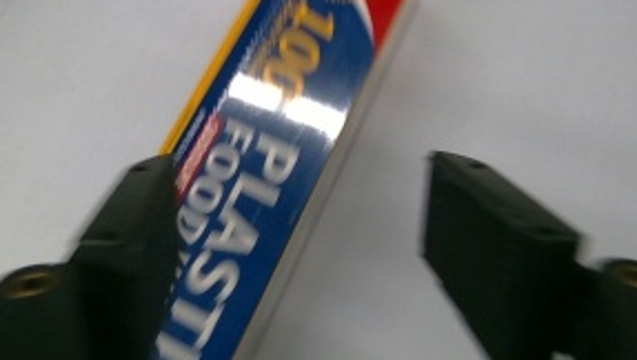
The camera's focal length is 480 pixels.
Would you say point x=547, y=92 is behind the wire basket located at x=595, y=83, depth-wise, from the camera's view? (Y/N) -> There isn't a wire basket in this view.
